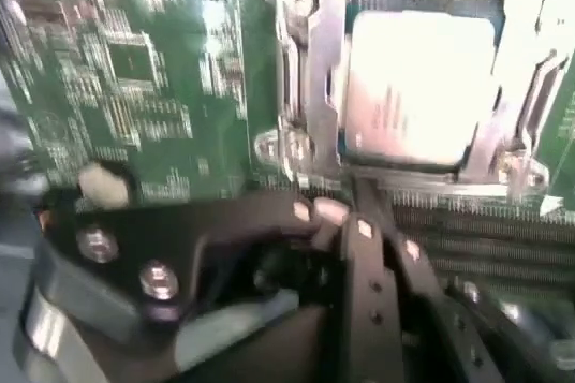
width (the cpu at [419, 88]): 4.5 centimeters
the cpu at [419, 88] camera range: 12.6 centimeters
